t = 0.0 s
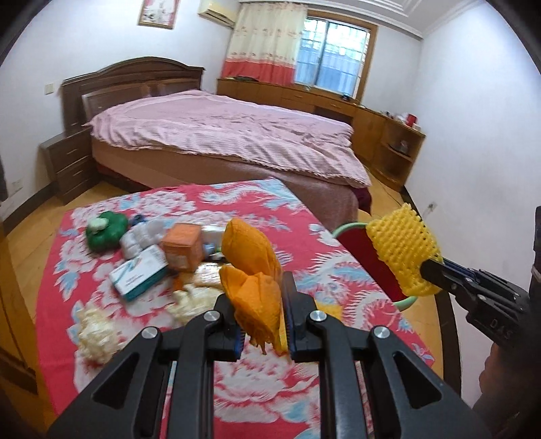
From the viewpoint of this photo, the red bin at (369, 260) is 51.7 cm away.
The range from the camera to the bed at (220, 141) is 93.1 cm.
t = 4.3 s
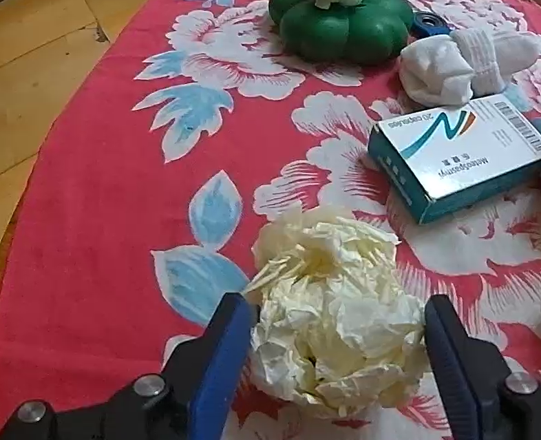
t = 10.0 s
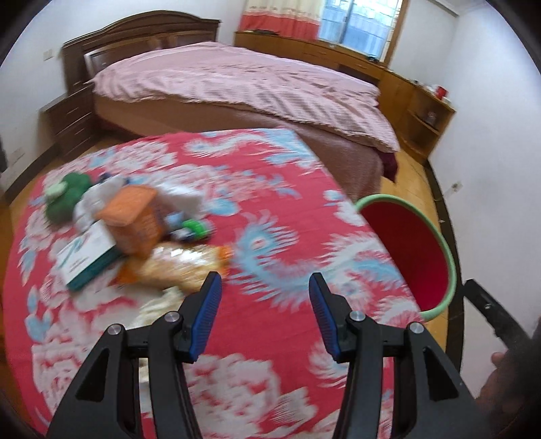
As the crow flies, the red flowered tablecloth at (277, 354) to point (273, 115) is 73.9 cm.
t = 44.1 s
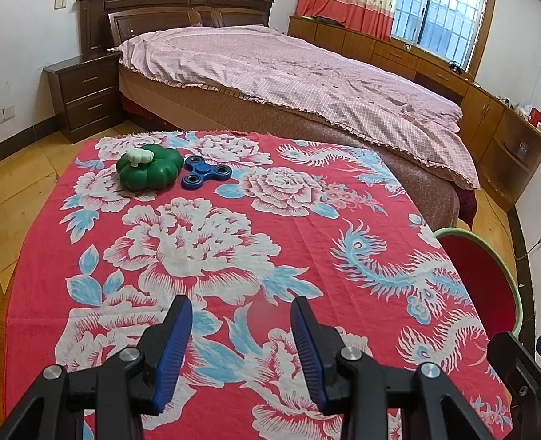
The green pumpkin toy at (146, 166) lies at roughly 32.1 cm from the camera.
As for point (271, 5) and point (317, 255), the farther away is point (271, 5).
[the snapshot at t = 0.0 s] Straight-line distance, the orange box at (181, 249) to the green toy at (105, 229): 17.3 cm.
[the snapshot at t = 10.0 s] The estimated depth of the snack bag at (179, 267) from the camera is 16.8 cm.
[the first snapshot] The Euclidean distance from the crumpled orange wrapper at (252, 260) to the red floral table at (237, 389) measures 17.8 cm.
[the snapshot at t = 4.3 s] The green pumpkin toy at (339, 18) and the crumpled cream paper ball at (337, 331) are 18.7 cm apart.
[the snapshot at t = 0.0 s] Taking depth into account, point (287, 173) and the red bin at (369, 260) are 49.4 cm apart.
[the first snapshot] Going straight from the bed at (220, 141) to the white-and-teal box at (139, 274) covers 83.6 cm.
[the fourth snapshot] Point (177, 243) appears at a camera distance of 27.7 cm.
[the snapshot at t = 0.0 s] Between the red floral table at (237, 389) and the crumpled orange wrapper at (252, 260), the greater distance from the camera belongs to the red floral table.
